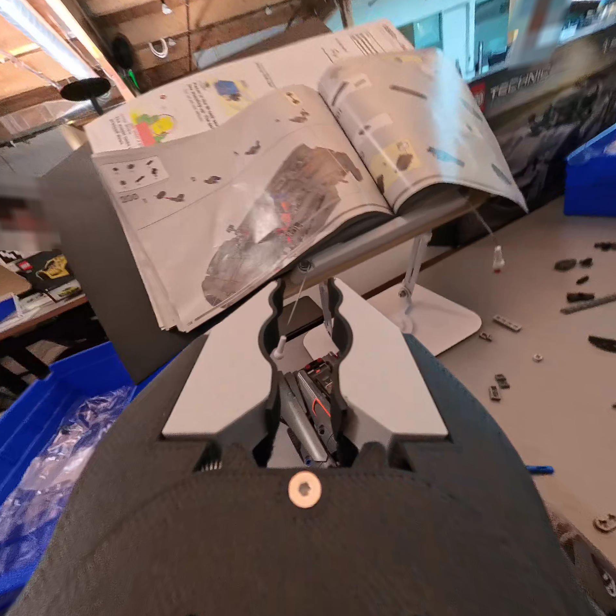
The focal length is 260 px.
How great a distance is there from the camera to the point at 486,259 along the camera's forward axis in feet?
1.52

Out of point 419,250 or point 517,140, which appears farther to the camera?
point 517,140

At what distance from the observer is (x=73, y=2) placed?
2.95m

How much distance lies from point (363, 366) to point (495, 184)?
30.1 cm

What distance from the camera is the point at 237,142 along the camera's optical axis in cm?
28.0

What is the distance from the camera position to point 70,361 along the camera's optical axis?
43.1 centimetres

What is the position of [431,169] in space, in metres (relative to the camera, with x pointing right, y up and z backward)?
(0.111, 0.125, -0.236)

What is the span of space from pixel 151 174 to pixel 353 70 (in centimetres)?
24.6

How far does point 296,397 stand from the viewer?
271mm

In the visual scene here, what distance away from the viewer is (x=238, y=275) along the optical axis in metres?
0.24

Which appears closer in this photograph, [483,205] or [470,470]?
[470,470]

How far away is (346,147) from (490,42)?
7.40 metres

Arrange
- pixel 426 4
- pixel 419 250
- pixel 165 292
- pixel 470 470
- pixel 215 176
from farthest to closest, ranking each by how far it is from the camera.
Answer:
pixel 426 4
pixel 419 250
pixel 215 176
pixel 165 292
pixel 470 470

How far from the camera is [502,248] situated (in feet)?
1.57

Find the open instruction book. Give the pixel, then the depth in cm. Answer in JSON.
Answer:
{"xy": [265, 186], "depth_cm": 25.7}

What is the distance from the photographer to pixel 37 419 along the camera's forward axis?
381 millimetres

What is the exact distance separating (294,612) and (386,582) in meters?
0.01

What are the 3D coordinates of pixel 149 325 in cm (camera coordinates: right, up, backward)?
(-16.0, -1.8, -26.0)
